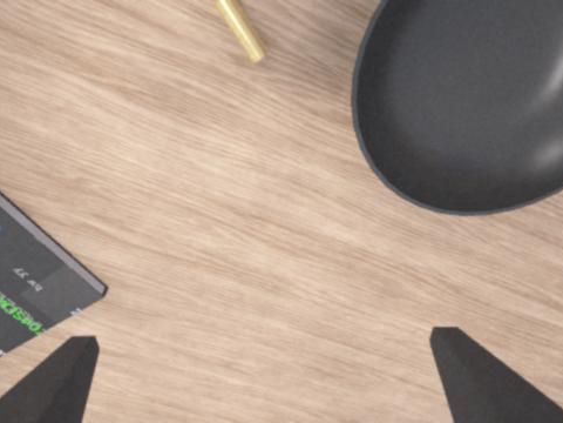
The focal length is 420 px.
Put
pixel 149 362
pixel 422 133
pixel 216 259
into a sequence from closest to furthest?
pixel 422 133 < pixel 216 259 < pixel 149 362

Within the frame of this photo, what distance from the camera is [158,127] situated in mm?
279

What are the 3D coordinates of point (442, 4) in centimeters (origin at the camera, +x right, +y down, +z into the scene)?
(9.1, -11.7, 24.4)

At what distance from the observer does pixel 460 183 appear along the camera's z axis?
11.16 inches

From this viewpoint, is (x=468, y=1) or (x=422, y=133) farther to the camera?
(x=422, y=133)

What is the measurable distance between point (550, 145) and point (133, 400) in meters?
0.428

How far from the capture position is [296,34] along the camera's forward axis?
0.830 ft

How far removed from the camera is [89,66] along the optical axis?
25.6cm

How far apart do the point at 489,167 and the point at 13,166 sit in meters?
0.325

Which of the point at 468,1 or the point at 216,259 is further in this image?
the point at 216,259

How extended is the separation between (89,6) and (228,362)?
0.316 meters

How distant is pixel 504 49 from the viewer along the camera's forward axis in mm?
260

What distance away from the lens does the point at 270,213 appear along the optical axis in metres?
0.318

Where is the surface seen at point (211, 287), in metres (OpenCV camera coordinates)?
(-0.059, 0.064, 0.354)

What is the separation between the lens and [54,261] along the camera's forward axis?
1.040 feet

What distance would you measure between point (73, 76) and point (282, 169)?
147 millimetres

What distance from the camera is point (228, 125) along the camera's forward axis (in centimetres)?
28.0
